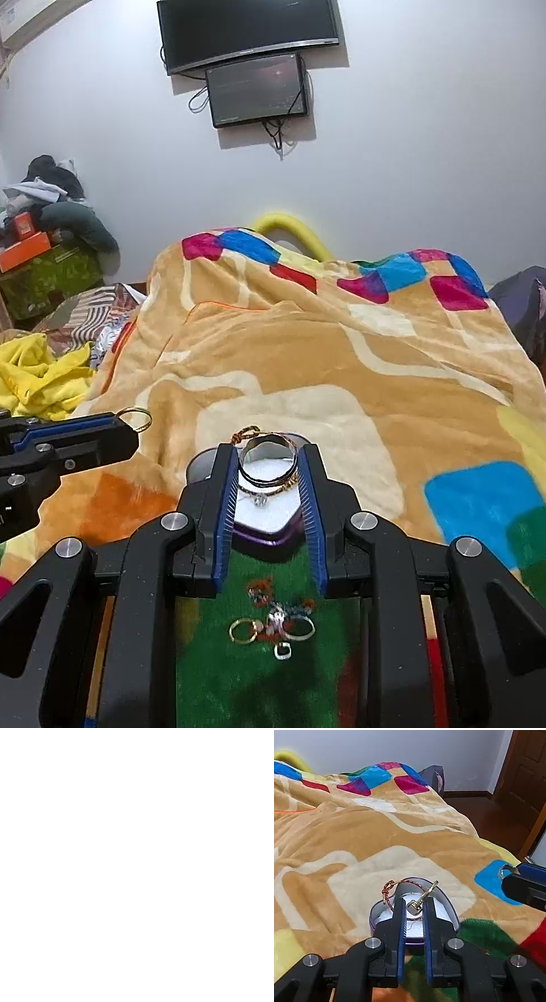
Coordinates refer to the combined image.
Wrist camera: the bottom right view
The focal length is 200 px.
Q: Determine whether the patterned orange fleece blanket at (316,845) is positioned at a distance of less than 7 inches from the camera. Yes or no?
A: no
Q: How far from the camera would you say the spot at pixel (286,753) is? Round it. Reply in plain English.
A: The spot at pixel (286,753) is at a depth of 39 inches.
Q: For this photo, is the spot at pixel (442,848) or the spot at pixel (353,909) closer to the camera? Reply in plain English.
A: Of the two, the spot at pixel (442,848) and the spot at pixel (353,909), the one nearest the camera is the spot at pixel (353,909).
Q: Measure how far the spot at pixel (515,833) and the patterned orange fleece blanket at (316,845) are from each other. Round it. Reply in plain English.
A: Between the spot at pixel (515,833) and the patterned orange fleece blanket at (316,845), the distance is 72 inches.
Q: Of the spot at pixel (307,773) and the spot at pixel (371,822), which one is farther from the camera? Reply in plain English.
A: Of the two, the spot at pixel (371,822) and the spot at pixel (307,773), the farther is the spot at pixel (307,773).
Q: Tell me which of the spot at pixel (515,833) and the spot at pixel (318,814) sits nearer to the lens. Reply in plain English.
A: When the spot at pixel (515,833) and the spot at pixel (318,814) are compared by distance to the camera, the closer is the spot at pixel (318,814).
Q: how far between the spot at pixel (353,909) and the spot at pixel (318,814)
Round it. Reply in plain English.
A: The distance from the spot at pixel (353,909) to the spot at pixel (318,814) is 9 inches.
